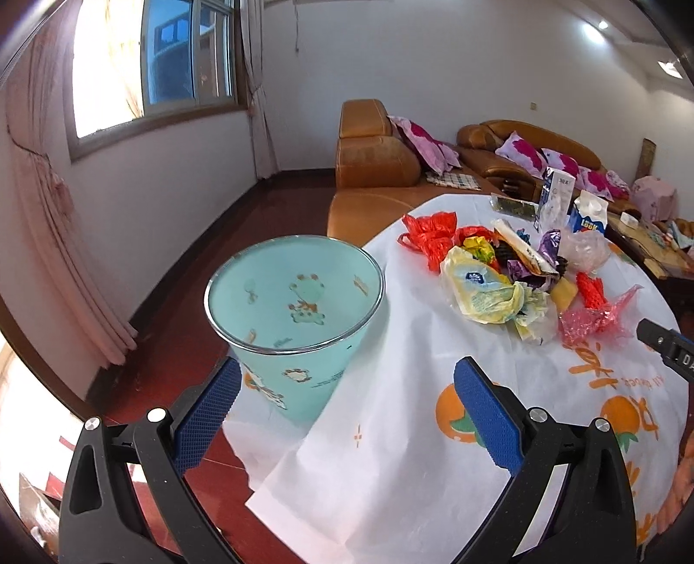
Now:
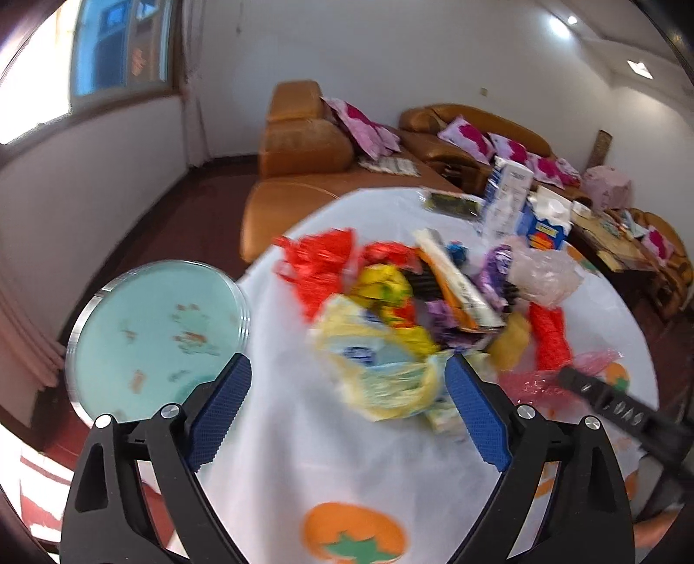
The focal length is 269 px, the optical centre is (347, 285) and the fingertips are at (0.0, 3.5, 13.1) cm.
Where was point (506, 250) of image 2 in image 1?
[556, 232]
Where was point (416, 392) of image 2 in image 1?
[509, 302]
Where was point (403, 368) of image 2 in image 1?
[501, 286]
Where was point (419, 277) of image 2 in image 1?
[498, 249]
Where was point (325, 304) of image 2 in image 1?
[448, 251]
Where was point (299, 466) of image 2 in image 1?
[436, 356]
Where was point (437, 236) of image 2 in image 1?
[508, 224]
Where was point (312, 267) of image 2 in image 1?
[430, 234]
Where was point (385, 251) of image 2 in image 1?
[475, 230]
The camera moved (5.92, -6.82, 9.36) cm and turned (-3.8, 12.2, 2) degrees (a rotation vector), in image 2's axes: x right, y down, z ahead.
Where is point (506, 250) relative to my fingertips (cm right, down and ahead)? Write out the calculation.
Match in image 1: (556, 232)
Lens distortion: too large to triangulate
Depth: about 23.8 cm
Right of the camera: about 16.3 cm
Down from the camera: about -3.5 cm
Offset = (right, down, depth) - fingertips = (16.3, -3.5, 23.8) - (0.0, 3.5, 13.1) = (16.3, -7.0, 10.7) cm
If I closed now, would that point be between the fingertips? no
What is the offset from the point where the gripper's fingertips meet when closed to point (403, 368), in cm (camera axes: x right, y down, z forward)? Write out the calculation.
Match in image 1: (501, 286)
Lens distortion: large, but it mostly cancels out here
With the camera's turn undone = (501, 286) rotated by (3.8, -12.2, -2) degrees = (432, 265)
Shift in y = 265 - 368 = -103 px
Pixels from centre = 265 - 285 = -20 px
Depth = (focal length * move down - pixels from centre * move ahead) / shift = (269 * (-6.82) - (-20) * 9.36) / (-103) = (-1834.58 - (-187.2)) / (-103) = -1647.38 / (-103) = 16.0 cm
Right of the camera: about 3.5 cm
Down from the camera: about 5.2 cm
Offset = (right, down, depth) - fingertips = (3.5, 5.2, 16.0) - (0.0, 3.5, 13.1) = (3.5, 1.7, 2.9) cm
If I closed now, would that point be between the fingertips? no
